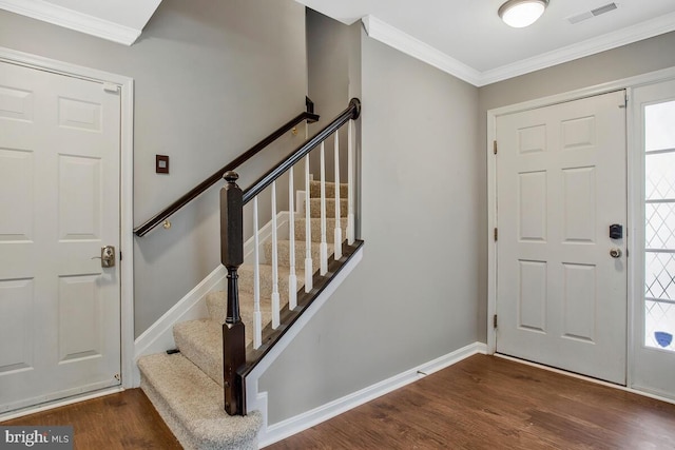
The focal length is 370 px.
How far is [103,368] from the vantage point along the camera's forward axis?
7.72 feet

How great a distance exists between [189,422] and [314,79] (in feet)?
10.5

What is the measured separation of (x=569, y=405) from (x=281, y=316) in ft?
6.24

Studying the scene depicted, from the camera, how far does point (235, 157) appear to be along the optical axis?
9.62 ft

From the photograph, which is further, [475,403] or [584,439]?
[475,403]

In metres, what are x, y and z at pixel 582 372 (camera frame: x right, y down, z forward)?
(1.83, 1.10, 2.75)

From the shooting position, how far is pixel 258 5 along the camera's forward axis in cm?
311

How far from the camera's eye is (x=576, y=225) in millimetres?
2787

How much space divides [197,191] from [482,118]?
250 cm

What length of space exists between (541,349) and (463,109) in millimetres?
2082

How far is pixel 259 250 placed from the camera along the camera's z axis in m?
3.00

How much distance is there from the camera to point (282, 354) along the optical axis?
1948 millimetres

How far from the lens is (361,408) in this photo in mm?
2275

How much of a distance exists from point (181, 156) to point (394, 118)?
1534 millimetres

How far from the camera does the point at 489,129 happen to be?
10.7 feet

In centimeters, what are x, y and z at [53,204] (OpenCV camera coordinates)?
(-169, -12, 220)

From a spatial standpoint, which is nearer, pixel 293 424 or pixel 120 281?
pixel 293 424

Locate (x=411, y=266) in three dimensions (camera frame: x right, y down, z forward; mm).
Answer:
(546, 302, 2717)

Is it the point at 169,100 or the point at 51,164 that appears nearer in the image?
the point at 51,164

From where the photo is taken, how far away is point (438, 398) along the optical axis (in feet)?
7.89

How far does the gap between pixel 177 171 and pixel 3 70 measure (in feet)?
3.38
